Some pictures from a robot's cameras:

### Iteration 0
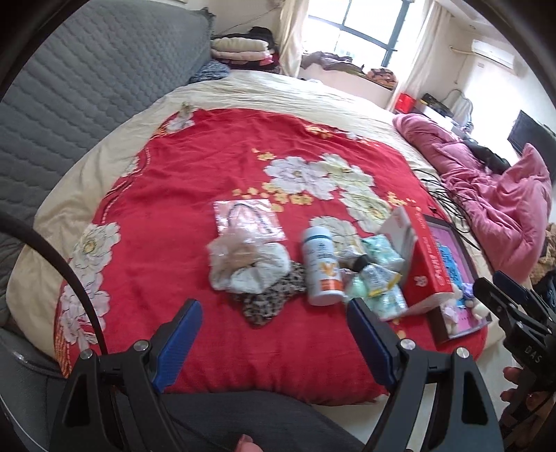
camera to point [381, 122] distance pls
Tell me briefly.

Maybe 1.037m.

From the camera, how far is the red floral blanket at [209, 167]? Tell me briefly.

Maybe 0.412m.

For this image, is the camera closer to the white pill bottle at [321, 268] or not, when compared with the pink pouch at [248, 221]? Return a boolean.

True

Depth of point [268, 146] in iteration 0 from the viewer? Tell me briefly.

About 0.522m from the camera.


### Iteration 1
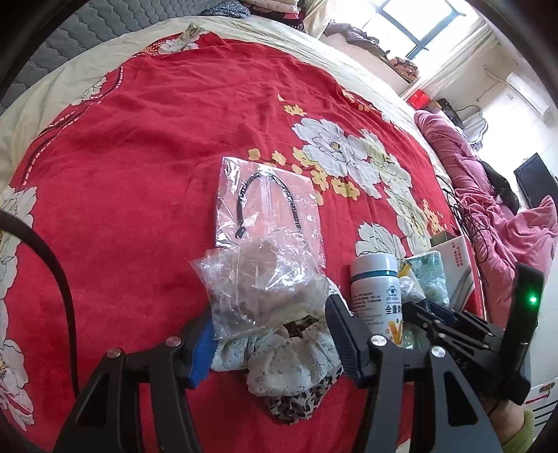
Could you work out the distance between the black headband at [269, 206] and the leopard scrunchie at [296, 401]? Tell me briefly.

roughly 0.144m

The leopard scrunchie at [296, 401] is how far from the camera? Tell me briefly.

Somewhere near 0.112m.

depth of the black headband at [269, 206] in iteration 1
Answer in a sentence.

Its depth is about 0.166m.

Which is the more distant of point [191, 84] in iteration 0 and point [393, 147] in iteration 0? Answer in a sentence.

Point [191, 84] in iteration 0 is further away.

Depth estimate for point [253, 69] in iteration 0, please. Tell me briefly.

1.355m or so.

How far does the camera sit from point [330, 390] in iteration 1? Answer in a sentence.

I'd estimate 0.143m.

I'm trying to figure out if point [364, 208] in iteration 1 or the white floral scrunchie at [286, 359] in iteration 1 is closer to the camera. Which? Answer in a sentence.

The nearer one is the white floral scrunchie at [286, 359] in iteration 1.

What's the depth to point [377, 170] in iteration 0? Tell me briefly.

Looks like 0.577m.

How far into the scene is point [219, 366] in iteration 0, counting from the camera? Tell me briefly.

Depth: 0.212m.

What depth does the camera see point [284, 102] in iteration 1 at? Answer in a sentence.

It's about 0.296m away.

